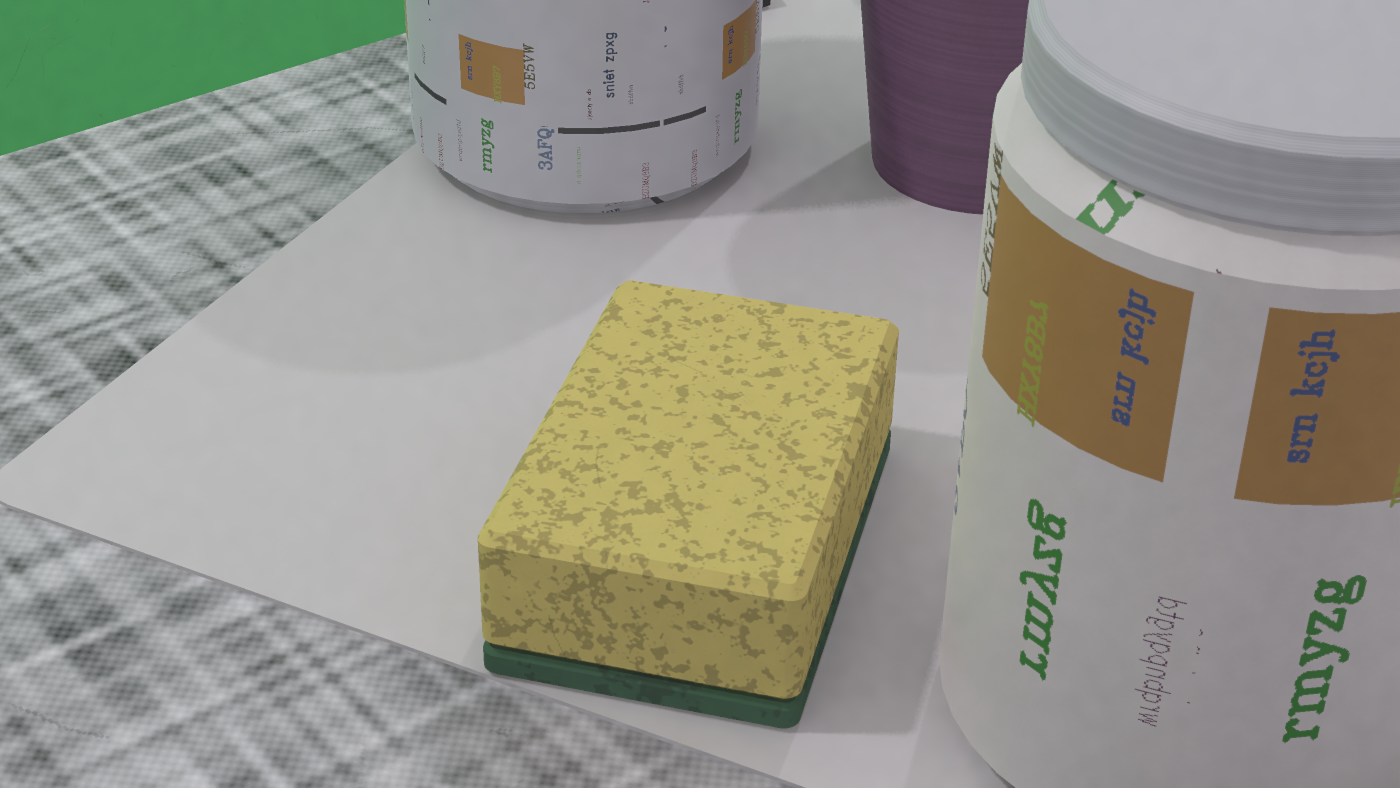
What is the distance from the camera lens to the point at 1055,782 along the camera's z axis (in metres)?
0.37

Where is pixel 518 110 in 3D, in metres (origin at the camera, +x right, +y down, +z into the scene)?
(-0.042, -0.065, 0.523)

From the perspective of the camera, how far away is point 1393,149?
0.970 feet

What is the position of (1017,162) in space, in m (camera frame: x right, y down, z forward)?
(0.046, -0.034, 0.329)

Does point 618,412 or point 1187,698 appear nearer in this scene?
point 1187,698

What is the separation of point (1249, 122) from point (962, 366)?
0.20m

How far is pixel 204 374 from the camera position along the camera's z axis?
484mm

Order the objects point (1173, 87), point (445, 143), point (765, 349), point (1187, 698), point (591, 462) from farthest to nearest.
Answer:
1. point (445, 143)
2. point (765, 349)
3. point (591, 462)
4. point (1187, 698)
5. point (1173, 87)

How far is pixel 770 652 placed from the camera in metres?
0.39

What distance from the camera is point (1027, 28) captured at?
1.087ft

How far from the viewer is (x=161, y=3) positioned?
97.1 cm

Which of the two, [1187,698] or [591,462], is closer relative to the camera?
[1187,698]

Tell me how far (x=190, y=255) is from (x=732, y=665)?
7.88 inches

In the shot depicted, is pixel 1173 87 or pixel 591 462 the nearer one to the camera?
pixel 1173 87

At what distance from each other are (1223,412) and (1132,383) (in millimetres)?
13

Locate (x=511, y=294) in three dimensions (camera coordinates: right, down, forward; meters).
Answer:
(-0.043, -0.022, 0.512)

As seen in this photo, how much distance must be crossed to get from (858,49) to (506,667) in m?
0.27

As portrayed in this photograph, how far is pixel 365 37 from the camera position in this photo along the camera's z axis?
104.6 centimetres

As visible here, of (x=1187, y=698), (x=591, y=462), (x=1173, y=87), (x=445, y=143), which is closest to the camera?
(x=1173, y=87)

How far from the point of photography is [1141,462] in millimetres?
327

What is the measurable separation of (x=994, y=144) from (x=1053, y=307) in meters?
0.03

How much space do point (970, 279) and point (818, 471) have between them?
0.13 metres

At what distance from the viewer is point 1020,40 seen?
51.3 cm
